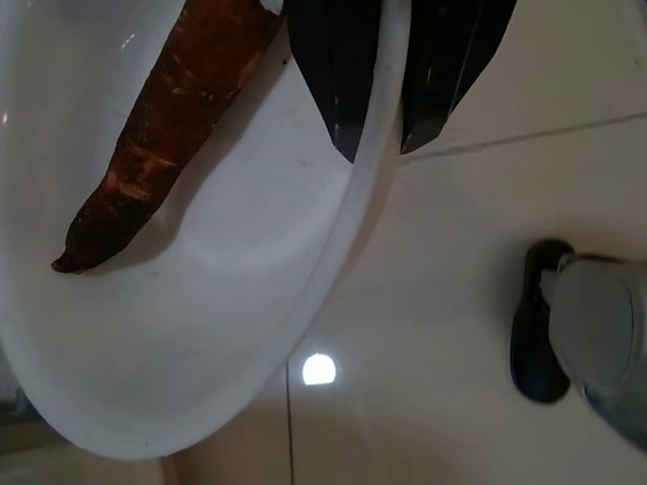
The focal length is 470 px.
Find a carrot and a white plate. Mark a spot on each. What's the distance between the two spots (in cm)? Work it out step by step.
Carrot: at (166, 124), depth ≈ 13.0 cm
White plate: at (199, 347), depth ≈ 12.5 cm
Difference across the image ≈ 6.2 cm
Depth difference = 13.0 - 12.5 = 0.5 cm
Straight-line distance = √(difference across the image² + depth difference²) = √(6.2² + 0.5²) = 6.2 cm
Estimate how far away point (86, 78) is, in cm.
17.1
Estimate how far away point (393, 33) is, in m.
0.07
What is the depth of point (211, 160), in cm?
14.0
